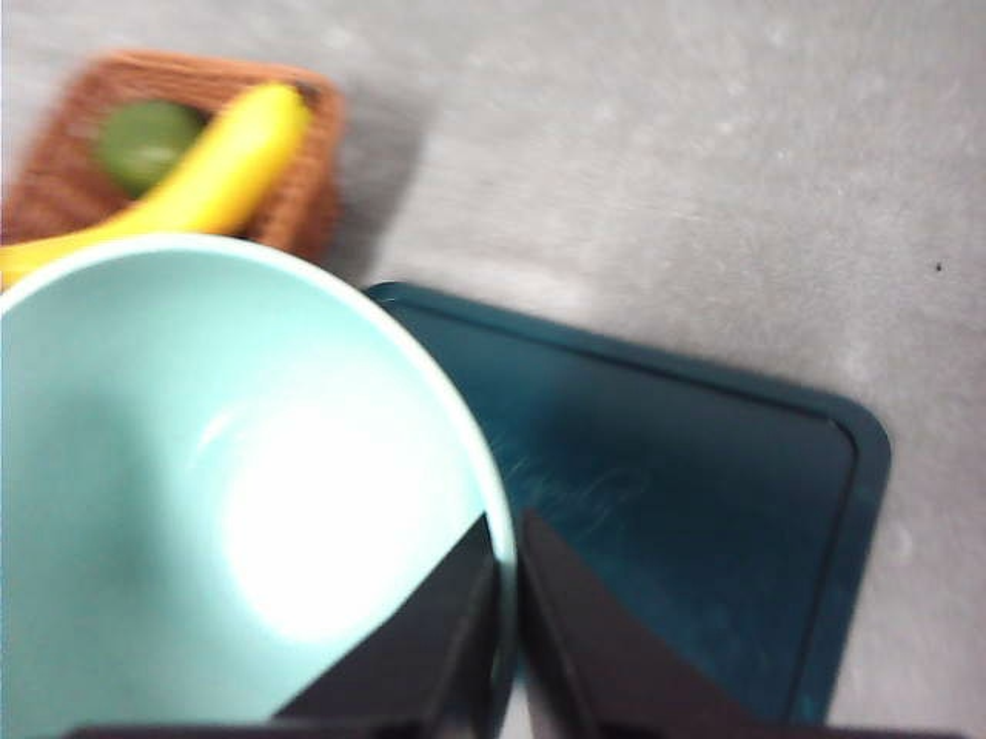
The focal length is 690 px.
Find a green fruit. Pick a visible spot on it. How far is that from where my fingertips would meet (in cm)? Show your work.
Where the fingertips would meet: pixel (510, 534), depth: about 12.3 cm
Green fruit: pixel (140, 139), depth: about 37.9 cm
Ahead = object depth - fingertip depth = 37.9 - 12.3 = 25.6 cm
Right of the fingertips: about -19.8 cm
Down from the fingertips: about -15.4 cm
Distance = sqrt(ahead^2 + right^2 + down^2) = sqrt(25.6^2 + (-19.8)^2 + (-15.4)^2) = 35.8 cm
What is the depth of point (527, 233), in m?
0.37
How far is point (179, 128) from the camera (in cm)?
38.0
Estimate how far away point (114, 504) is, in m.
0.17
